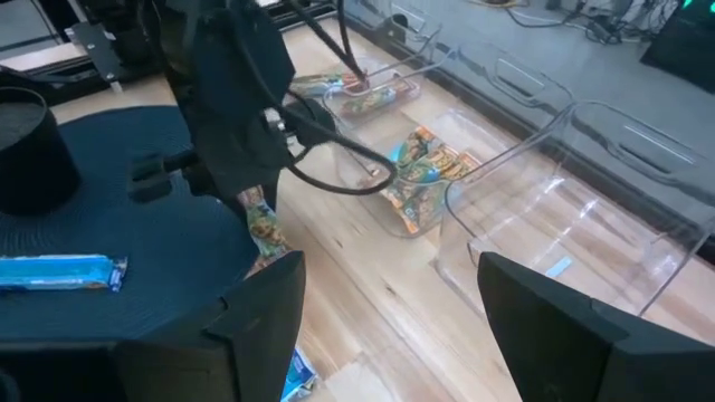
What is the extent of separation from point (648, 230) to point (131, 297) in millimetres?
572

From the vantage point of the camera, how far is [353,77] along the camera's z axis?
0.585 meters

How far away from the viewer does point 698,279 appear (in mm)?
389

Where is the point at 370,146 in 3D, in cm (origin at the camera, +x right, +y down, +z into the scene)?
(1.4, -7.7, 49.8)

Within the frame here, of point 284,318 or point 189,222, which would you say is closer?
point 284,318

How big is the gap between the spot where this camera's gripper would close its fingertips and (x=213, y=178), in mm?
215

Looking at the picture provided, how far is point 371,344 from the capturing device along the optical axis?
0.336m

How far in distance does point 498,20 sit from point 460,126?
8.644 feet

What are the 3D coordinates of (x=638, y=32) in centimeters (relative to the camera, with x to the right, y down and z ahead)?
(198.3, -121.0, 255.9)

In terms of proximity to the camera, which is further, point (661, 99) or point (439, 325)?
point (661, 99)

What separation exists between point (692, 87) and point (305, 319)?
2.882 metres

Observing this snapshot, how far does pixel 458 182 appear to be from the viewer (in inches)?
13.06

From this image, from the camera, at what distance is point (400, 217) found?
1.386 ft

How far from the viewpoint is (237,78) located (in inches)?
8.56

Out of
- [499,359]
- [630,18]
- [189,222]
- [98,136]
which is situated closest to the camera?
[499,359]

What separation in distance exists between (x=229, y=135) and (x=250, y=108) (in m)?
0.042

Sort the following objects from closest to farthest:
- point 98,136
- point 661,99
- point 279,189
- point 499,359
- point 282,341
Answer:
point 282,341
point 499,359
point 279,189
point 98,136
point 661,99

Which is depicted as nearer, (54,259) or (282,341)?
(282,341)

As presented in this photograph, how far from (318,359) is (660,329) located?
0.302 meters

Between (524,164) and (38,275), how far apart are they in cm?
56.3

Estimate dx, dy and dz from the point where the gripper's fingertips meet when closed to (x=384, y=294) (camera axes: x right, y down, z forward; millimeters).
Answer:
(15, 74, 258)

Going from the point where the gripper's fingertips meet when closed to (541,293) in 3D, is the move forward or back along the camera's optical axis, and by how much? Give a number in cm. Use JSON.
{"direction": "back", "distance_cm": 3.2}

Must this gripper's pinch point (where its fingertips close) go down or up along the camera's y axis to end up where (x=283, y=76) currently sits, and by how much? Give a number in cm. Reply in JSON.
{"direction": "up", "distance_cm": 10.0}

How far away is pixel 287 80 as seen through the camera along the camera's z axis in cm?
23.6

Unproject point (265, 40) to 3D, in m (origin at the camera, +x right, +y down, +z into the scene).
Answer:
(-0.056, -0.097, 0.216)

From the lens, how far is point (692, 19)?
2.116m

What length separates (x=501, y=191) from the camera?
0.458 metres
